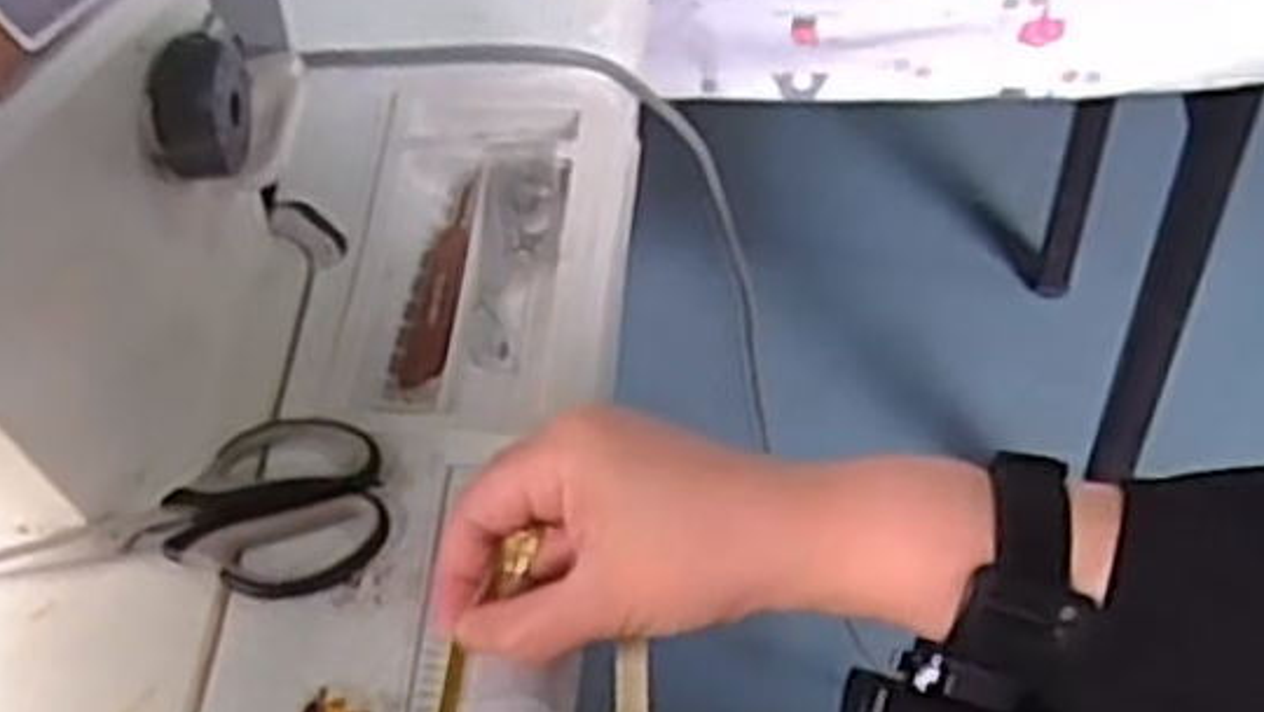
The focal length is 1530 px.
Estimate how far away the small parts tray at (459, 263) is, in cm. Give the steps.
Edge pixels: (485, 105), (447, 411)
Physical size ≈ 12.0 cm
Size in pixels = √((485 − 447)² + (411 − 105)²) = 308 px
Depth = focal length × physical size ÷ size in pixels = 1530 × 12.0 ÷ 308 = 59.6 cm
